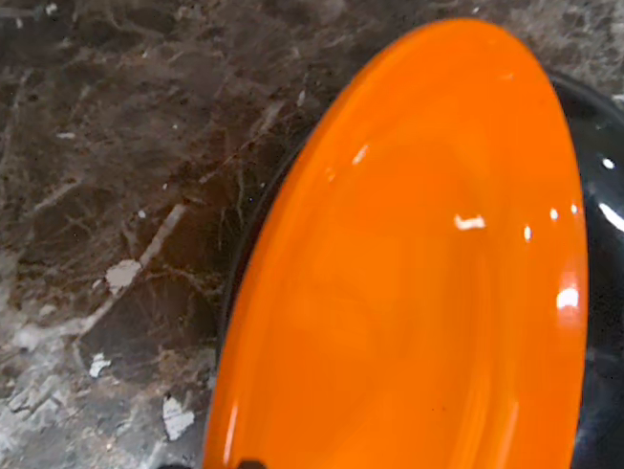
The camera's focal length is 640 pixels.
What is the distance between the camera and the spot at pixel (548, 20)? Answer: 21.1 cm
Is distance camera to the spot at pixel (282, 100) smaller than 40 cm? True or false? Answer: true
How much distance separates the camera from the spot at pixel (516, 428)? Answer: 18.7 cm
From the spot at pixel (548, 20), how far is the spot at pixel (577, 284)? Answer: 7.8 cm
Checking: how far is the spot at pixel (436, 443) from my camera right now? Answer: 17.4 cm
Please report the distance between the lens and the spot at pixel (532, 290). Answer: 18.5 cm
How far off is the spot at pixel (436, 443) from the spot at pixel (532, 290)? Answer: 4.5 cm
